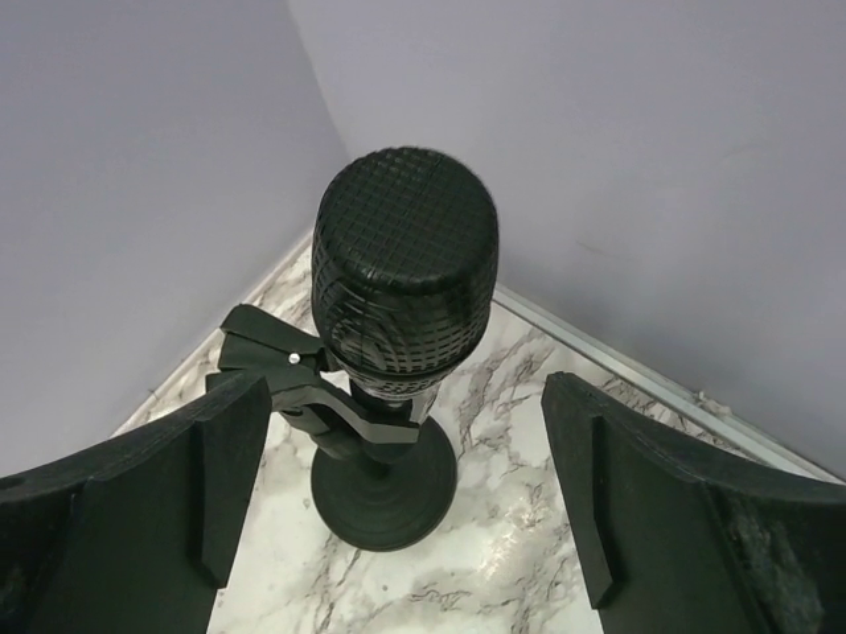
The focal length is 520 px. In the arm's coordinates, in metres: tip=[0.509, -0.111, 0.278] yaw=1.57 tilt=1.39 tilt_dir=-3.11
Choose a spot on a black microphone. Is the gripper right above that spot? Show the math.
Black microphone: pixel (403, 264)
Spot straight below the gripper: (405, 388)
Error right in the picture ≈ 0.012 m
Error up in the picture ≈ 0.000 m
Picture right, in the arm's axes = (cos(yaw), sin(yaw)) = (cos(1.57), sin(1.57)) = (0.001, 1.000)
Picture up, in the arm's axes = (-sin(yaw), cos(yaw)) = (-1.000, 0.001)
Move = error right × picture right + error up × picture up = 0.012 × (0.001, 1.000) + 0.000 × (-1.000, 0.001) = (0.000, 0.012) m
New position = tip + move = (0.509, -0.111) + (0.000, 0.012) = (0.509, -0.099) m
Distance to move = √(0.000² + 0.012²) = 0.012 m
Lined up (within 0.02 m)? 0.012 < 0.02, so yes
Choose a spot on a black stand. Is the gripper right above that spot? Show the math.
Black stand: pixel (384, 495)
Spot straight below the gripper: (405, 388)
Error right in the picture ≈ -0.068 m
Error up in the picture ≈ 0.017 m (as if seen from straight overhead; perspective puts the point's pixel below the landing spot)
Picture right, in the arm's axes = (cos(yaw), sin(yaw)) = (cos(1.57), sin(1.57)) = (0.001, 1.000)
Picture up, in the arm's axes = (-sin(yaw), cos(yaw)) = (-1.000, 0.001)
Move = error right × picture right + error up × picture up = -0.068 × (0.001, 1.000) + 0.017 × (-1.000, 0.001) = (-0.017, -0.068) m
New position = tip + move = (0.509, -0.111) + (-0.017, -0.068) = (0.492, -0.179) m
Distance to move = √((-0.017)² + (-0.068)²) = 0.070 m
Lined up (within 0.02 m)? 0.070 ≥ 0.02, so no
